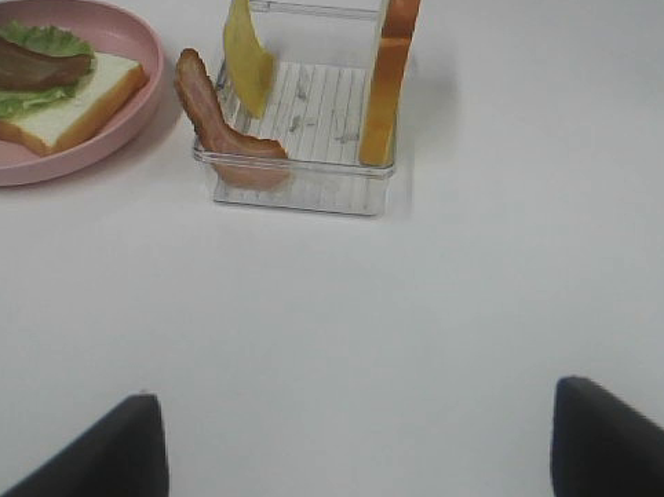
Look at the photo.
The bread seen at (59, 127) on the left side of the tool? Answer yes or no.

Yes.

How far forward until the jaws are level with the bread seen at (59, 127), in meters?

0.383 m.

